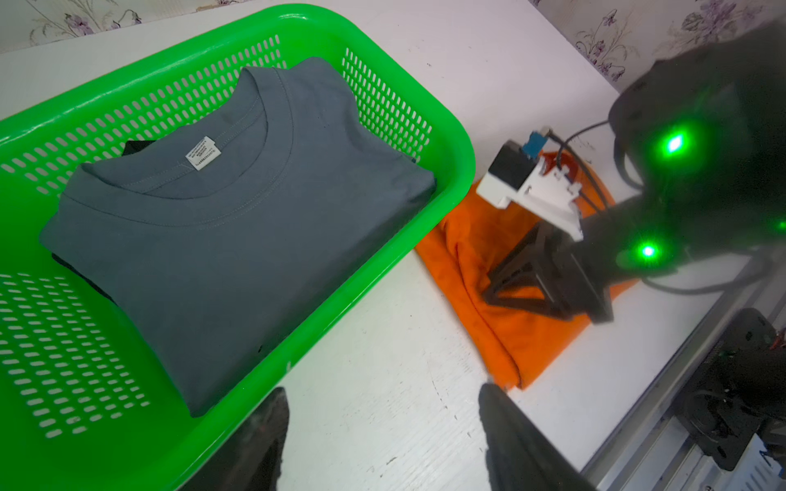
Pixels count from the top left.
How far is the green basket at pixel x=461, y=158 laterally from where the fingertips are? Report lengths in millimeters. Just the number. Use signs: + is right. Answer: +67
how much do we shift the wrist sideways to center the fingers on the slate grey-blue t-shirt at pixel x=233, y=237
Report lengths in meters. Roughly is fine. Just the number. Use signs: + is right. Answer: -0.14
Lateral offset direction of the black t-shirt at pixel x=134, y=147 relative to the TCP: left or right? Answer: left
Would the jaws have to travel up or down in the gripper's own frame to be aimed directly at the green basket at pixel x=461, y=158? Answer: up
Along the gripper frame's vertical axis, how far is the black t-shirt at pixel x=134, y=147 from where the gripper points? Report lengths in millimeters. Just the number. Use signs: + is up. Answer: +48
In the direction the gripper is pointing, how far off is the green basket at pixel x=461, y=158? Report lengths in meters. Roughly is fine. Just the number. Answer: 0.20
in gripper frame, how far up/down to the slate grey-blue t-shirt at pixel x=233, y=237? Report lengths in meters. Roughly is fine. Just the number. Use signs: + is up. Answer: -0.02
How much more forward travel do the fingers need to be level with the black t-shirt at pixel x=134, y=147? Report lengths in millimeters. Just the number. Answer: 194
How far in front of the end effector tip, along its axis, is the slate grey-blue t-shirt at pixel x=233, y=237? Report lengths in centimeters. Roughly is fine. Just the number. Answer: 16
